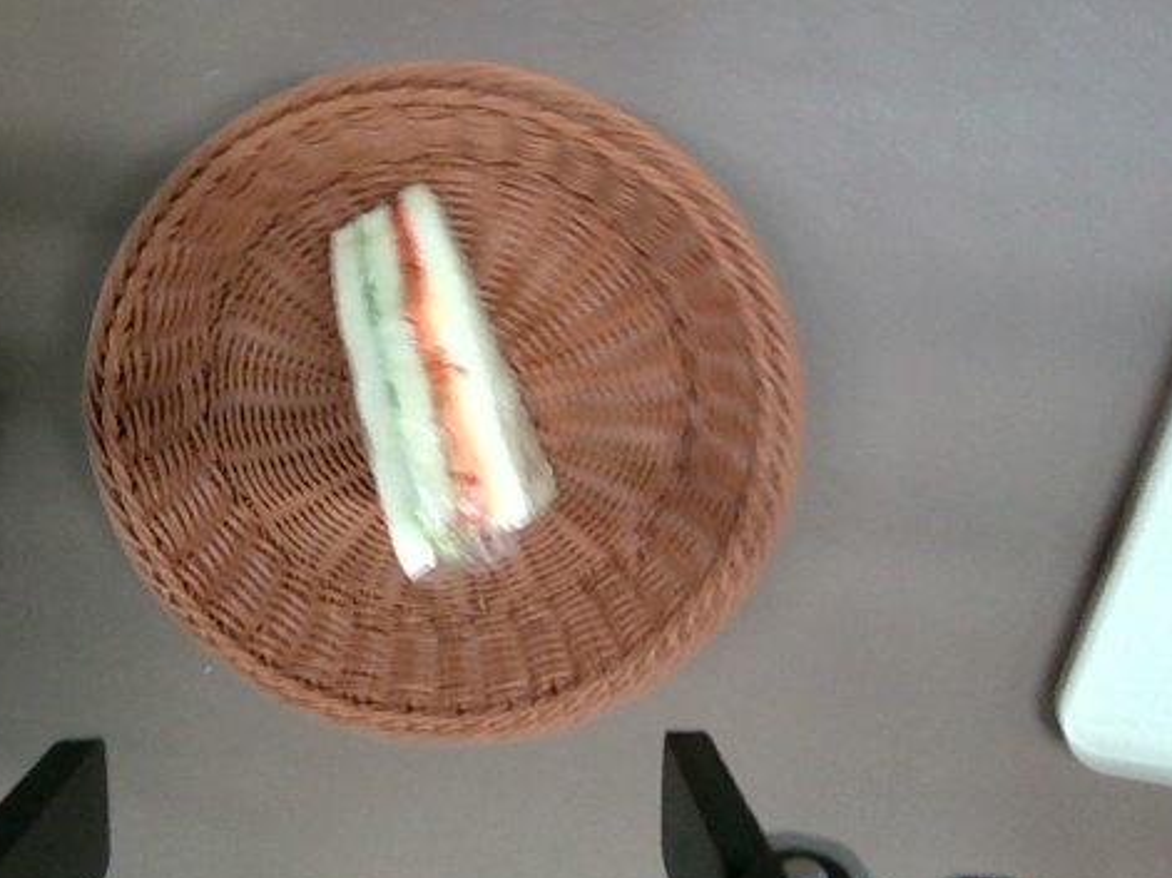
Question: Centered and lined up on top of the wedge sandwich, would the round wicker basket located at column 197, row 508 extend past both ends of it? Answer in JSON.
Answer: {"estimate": "yes"}

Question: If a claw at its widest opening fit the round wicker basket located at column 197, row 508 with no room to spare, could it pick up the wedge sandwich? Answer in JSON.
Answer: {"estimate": "yes"}

